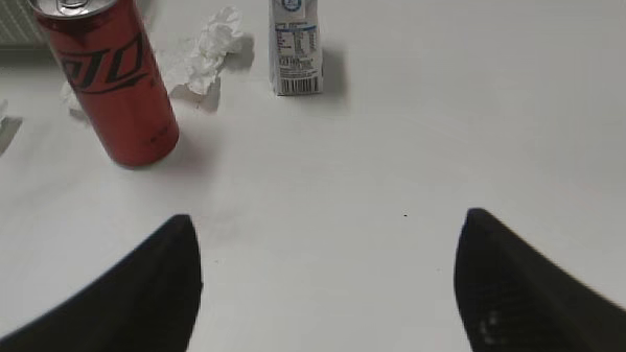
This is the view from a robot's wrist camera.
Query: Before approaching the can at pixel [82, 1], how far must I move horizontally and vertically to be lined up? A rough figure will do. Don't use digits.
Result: left one hundred thirty-two millimetres / up twenty-nine millimetres
